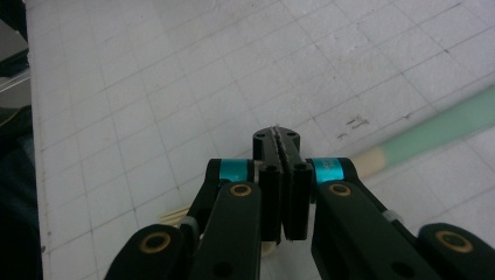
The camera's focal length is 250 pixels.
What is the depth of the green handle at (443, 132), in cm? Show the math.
True size ≈ 1.1 cm
Edge pixels: (435, 116), (448, 142)
Size in the image = sqrt((448 - 435)^2 + (142 - 116)^2) = 29 px
Distance = focal length * true size / size in the image = 250 * 1.1 / 29 = 9.5 cm
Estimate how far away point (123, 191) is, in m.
0.13
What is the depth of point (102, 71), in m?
0.16
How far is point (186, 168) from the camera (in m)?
0.12
